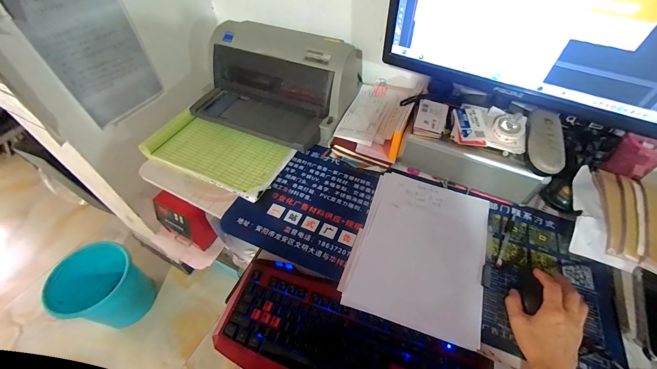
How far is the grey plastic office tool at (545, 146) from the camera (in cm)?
52.7
